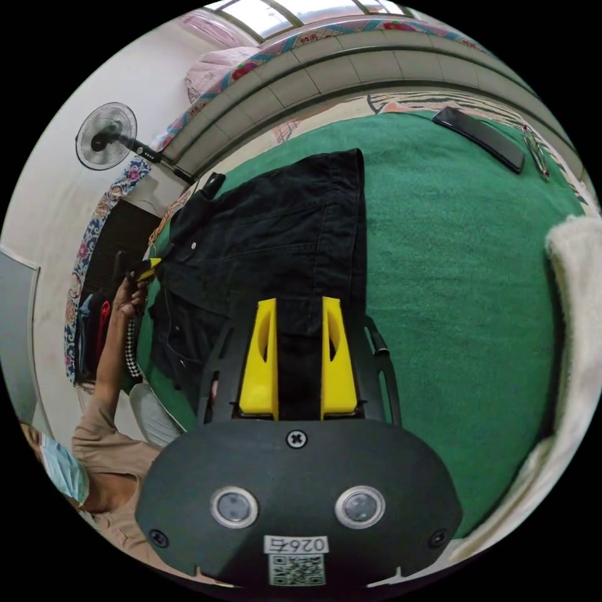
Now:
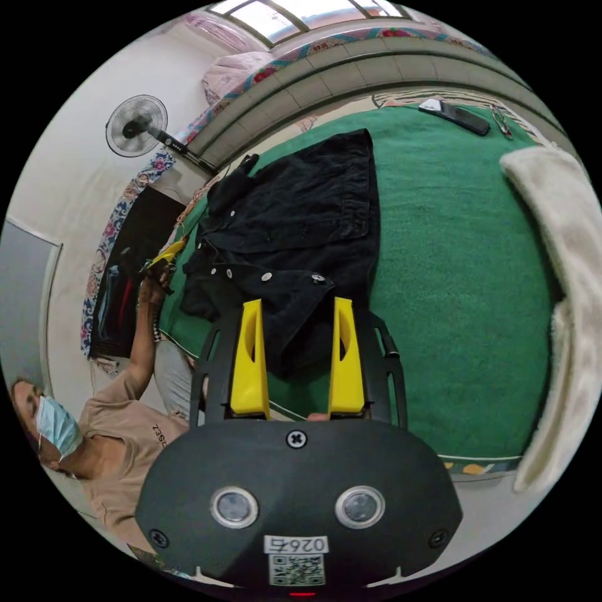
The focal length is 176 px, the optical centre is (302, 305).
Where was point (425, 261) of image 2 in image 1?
[412, 404]
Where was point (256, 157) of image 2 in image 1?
[221, 177]
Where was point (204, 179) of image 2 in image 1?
[182, 187]
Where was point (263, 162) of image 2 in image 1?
[228, 184]
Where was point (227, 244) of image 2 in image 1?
[186, 302]
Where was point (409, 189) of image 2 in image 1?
[416, 274]
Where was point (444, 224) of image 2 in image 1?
[454, 348]
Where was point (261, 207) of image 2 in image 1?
[218, 259]
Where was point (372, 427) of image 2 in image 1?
on the gripper
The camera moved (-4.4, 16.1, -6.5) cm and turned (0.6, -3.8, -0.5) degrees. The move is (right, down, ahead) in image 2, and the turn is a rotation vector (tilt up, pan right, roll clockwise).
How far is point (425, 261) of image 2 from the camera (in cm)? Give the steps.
Match in image 1: (412, 404)
Lens distortion: too large to triangulate
Estimated depth ~ 19.6 cm
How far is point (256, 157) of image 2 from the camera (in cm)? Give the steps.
Match in image 1: (221, 177)
Lens distortion: too large to triangulate
Estimated depth ~ 51.1 cm
